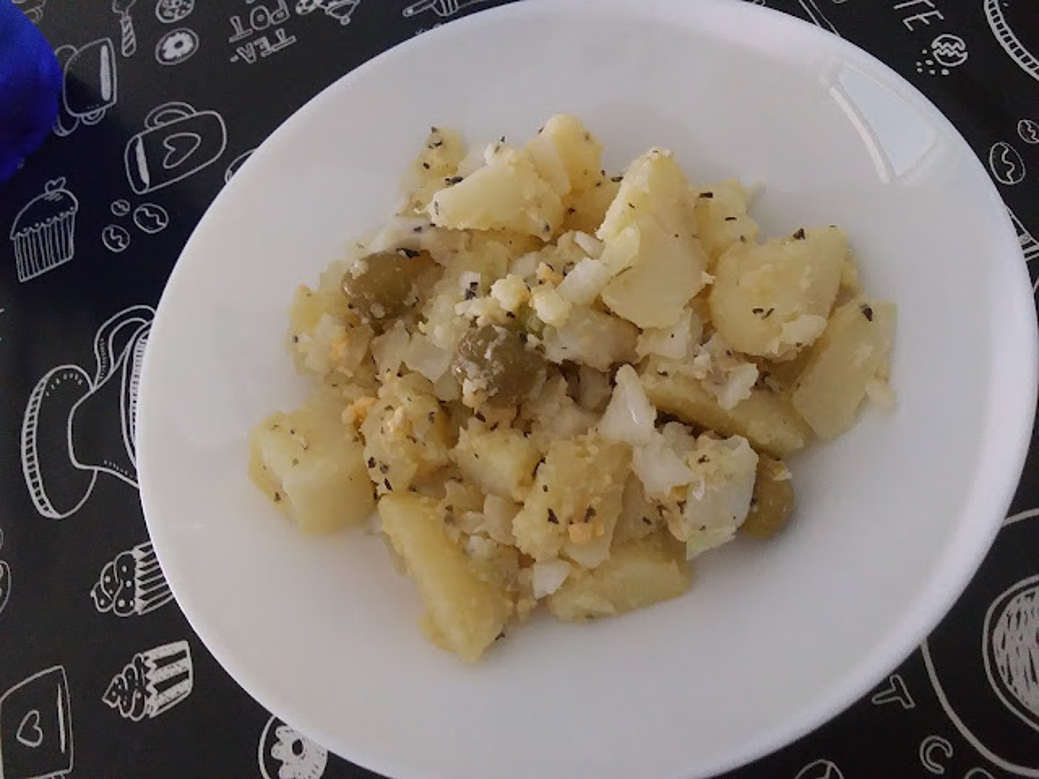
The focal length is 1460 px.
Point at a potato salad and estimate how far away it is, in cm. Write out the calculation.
Location: (565, 378)
Opposite edges: (254, 456), (892, 305)
Apparent size = sqrt((892 - 254)^2 + (456 - 305)^2) = 656 px
Actual size ≈ 15.2 cm
Distance from the camera = focal length * actual size / apparent size = 1460 * 15.2 / 656 = 33.8 cm
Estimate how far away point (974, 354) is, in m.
0.314
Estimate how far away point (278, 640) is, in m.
0.328
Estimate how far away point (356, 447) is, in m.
0.348
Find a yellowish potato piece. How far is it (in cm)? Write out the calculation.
Location: (655, 241)
Opposite edges: (653, 327), (655, 150)
Apparent size = sqrt((655 - 653)^2 + (327 - 150)^2) = 177 px
Actual size ≈ 4.1 cm
Distance from the camera = focal length * actual size / apparent size = 1460 * 4.1 / 177 = 33.8 cm
